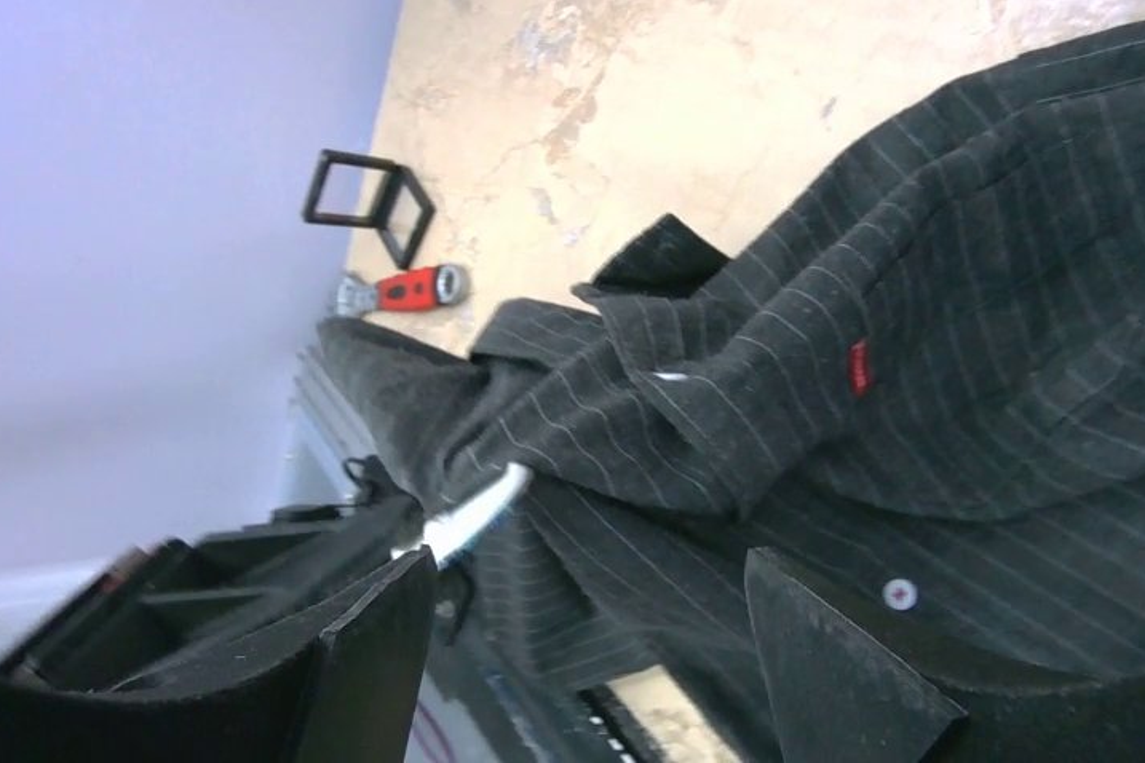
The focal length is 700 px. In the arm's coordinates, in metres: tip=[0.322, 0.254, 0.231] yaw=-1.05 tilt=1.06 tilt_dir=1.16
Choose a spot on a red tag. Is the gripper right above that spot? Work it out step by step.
Red tag: at (859, 375)
Spot straight below the gripper: (905, 495)
Offset right in the image: about 0.003 m
Offset up in the image: about 0.043 m
Image right, in the arm's axes = (cos(yaw), sin(yaw)) = (cos(-1.05), sin(-1.05)) = (0.498, -0.867)
Image up, in the arm's axes = (-sin(yaw), cos(yaw)) = (0.867, 0.498)
Move = offset right * image right + offset up * image up = 0.003 * (0.498, -0.867) + 0.043 * (0.867, 0.498) = (0.039, 0.019) m
Target = tip + move = (0.322, 0.254) + (0.039, 0.019) = (0.361, 0.273) m
Distance to move = sqrt(0.039^2 + 0.019^2) = 0.043 m
Lined up (within 0.02 m)? 0.043 >= 0.02, so no
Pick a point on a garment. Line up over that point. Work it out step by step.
Garment: at (935, 396)
Spot straight below the gripper: (905, 495)
Offset right in the image: about 0.011 m
Offset up in the image: about 0.037 m
Image right, in the arm's axes = (cos(yaw), sin(yaw)) = (cos(-1.05), sin(-1.05)) = (0.498, -0.867)
Image up, in the arm's axes = (-sin(yaw), cos(yaw)) = (0.867, 0.498)
Move = offset right * image right + offset up * image up = 0.011 * (0.498, -0.867) + 0.037 * (0.867, 0.498) = (0.038, 0.009) m
Target = tip + move = (0.322, 0.254) + (0.038, 0.009) = (0.360, 0.263) m
Distance to move = sqrt(0.038^2 + 0.009^2) = 0.039 m
Lined up before the move (within 0.02 m)? 0.039 >= 0.02, so no
